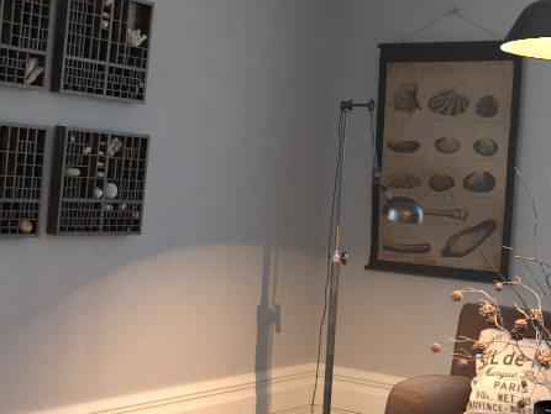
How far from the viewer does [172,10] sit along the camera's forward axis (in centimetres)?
469

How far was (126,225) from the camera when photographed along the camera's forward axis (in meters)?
4.45

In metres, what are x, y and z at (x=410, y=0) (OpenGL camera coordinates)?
(0.67, 1.02, -5.44)

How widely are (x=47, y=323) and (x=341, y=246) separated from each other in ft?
6.21

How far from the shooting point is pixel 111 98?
4341 millimetres

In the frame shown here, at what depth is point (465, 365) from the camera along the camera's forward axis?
2.78 meters

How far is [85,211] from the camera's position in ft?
14.0

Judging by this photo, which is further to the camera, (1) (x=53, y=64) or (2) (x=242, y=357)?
(2) (x=242, y=357)

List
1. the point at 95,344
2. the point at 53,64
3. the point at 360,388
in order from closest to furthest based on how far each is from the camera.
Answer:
the point at 53,64, the point at 95,344, the point at 360,388

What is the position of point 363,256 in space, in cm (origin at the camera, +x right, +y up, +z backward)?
(45, -25, -557)

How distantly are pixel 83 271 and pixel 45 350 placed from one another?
349 mm

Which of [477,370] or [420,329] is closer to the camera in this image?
[477,370]

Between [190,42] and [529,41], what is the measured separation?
2.17m

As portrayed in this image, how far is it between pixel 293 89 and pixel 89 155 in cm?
150

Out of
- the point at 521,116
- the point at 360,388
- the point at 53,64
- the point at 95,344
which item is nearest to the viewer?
the point at 53,64

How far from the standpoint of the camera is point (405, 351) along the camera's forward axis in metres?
5.42

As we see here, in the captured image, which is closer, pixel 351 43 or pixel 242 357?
pixel 242 357

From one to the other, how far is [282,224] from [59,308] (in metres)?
1.50

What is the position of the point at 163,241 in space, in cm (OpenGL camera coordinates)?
(-48, -15, -473)

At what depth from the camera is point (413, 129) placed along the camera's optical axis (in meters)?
5.37

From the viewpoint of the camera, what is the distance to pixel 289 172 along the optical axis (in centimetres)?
546

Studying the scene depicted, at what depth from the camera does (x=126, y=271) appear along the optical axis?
4.56 m

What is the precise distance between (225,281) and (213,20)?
3.92 feet
